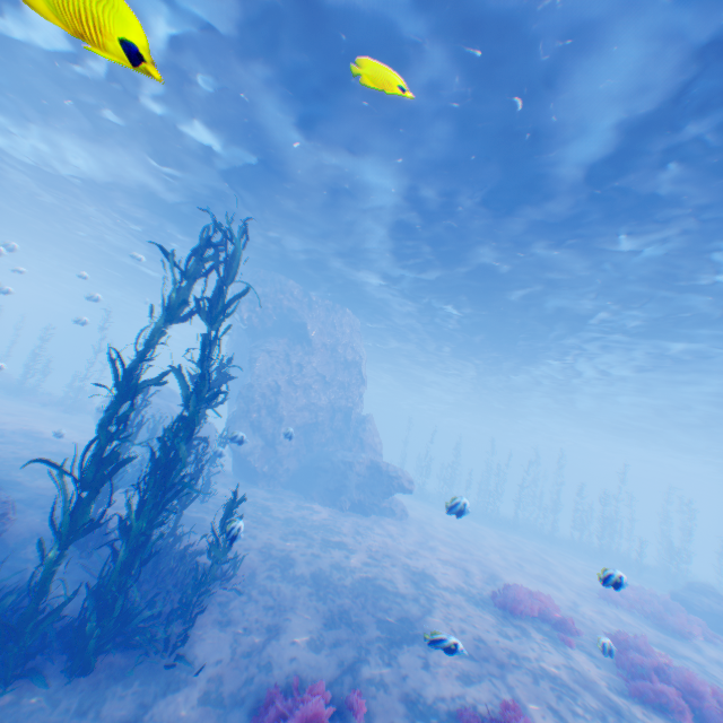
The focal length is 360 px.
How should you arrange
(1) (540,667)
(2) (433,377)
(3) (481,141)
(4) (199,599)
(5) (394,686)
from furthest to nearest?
(2) (433,377) → (3) (481,141) → (1) (540,667) → (4) (199,599) → (5) (394,686)

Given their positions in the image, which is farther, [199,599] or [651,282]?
[651,282]

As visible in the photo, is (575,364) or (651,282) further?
(575,364)

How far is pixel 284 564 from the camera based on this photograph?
10859mm

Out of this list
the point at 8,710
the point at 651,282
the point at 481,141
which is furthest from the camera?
the point at 651,282

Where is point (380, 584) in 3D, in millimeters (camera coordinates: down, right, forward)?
(6746, 564, 10930)

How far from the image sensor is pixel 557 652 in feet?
31.4

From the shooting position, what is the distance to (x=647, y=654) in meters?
10.0

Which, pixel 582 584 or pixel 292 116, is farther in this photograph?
pixel 582 584

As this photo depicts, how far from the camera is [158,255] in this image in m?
26.8

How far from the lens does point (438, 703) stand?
673 centimetres

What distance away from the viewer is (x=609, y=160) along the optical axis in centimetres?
970

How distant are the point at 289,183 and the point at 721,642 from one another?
85.7 ft

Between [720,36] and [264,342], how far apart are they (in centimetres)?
2108

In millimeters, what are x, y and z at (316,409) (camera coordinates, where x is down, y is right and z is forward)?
(3115, -2895, 23453)

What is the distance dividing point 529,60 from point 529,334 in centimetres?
1629

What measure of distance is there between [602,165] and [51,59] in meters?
17.2

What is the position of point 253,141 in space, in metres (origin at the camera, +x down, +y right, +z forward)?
(-7.72, -3.79, 12.70)

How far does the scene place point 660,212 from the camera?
10.9 m

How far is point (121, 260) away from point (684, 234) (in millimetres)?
36062

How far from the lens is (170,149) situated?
1441 centimetres

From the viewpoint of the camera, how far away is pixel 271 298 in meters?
23.4

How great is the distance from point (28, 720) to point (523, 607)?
11.9m
